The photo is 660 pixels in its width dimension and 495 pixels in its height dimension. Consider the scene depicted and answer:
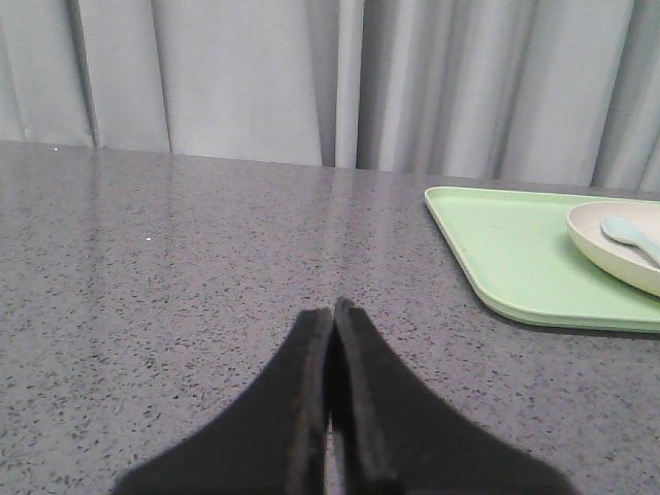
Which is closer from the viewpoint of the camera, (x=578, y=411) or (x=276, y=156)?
(x=578, y=411)

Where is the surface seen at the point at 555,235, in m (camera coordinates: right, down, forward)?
(0.205, 0.010, 0.464)

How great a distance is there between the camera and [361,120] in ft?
2.16

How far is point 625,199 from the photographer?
2.006 ft

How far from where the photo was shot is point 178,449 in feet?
0.21

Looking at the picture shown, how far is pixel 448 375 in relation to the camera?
26.4cm

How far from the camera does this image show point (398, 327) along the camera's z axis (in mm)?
304

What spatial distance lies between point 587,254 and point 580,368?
0.14 metres

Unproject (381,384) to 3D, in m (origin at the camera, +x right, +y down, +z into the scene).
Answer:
(0.008, 0.026, 0.082)

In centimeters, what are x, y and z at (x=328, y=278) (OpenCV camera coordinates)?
(-0.2, 3.8, 35.6)

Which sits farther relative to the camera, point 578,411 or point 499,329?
point 499,329

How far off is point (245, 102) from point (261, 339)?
16.32 inches

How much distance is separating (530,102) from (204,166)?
0.42 meters

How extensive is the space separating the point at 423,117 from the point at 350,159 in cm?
11.1

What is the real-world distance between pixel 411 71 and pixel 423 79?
2.6 centimetres

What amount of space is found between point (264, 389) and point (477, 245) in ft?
1.23

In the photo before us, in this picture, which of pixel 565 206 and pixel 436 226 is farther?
pixel 565 206

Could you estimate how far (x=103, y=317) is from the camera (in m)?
0.29

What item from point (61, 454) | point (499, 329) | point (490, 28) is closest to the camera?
point (61, 454)

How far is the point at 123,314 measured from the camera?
29.7 centimetres

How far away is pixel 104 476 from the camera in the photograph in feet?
0.63

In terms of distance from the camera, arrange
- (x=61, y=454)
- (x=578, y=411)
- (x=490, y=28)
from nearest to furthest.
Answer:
(x=61, y=454), (x=578, y=411), (x=490, y=28)

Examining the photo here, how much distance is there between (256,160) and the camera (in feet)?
2.15
